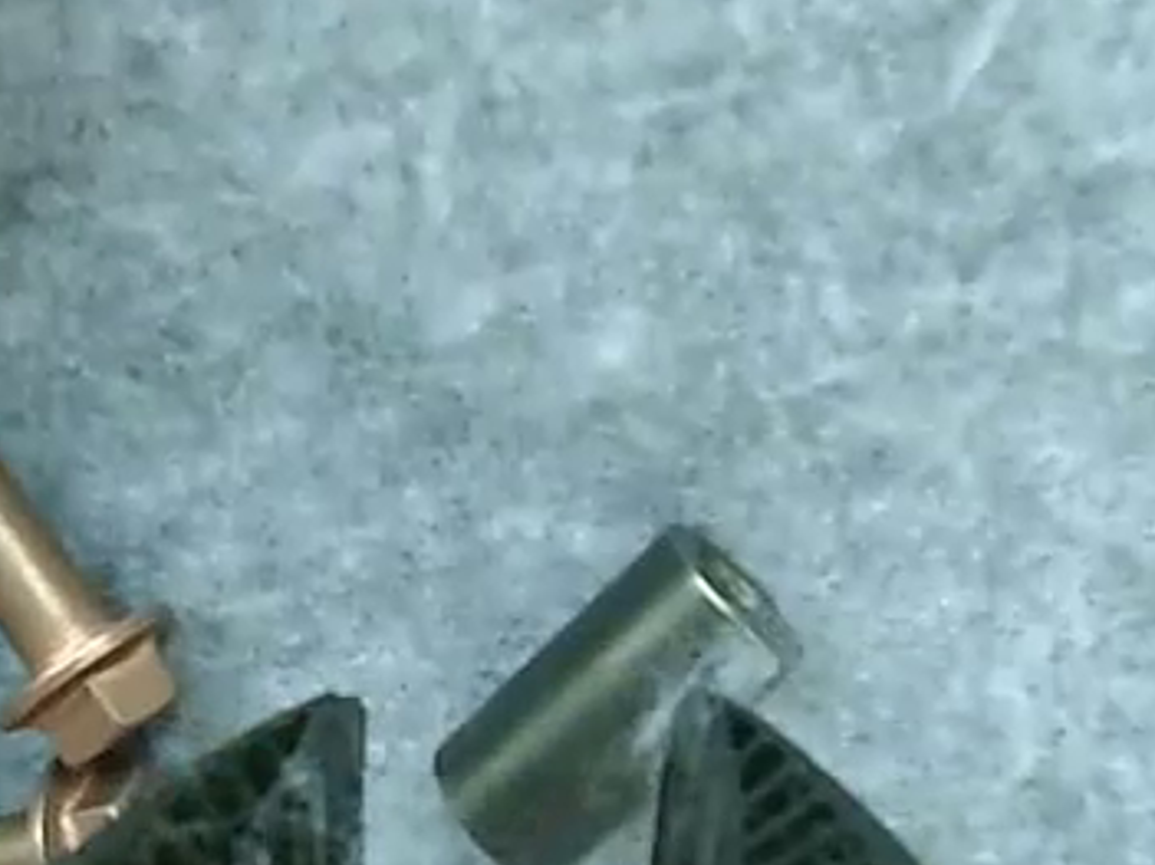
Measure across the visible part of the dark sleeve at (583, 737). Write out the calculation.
True span ≈ 3.6 cm
Edge pixels: (475, 841), (751, 577)
Span in pixels = sqrt((751 - 475)^2 + (841 - 577)^2) = 382 px
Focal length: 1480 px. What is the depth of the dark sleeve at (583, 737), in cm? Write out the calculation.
Depth = focal length * true span / span in pixels = 1480 * 3.6 / 382 = 13.9 cm
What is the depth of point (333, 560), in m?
0.15
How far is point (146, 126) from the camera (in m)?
0.15
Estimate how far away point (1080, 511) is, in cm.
14.0
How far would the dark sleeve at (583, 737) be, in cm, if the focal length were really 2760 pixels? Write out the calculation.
Depth = focal length * true span / span in pixels = 2760 * 3.6 / 382 = 26.0 cm
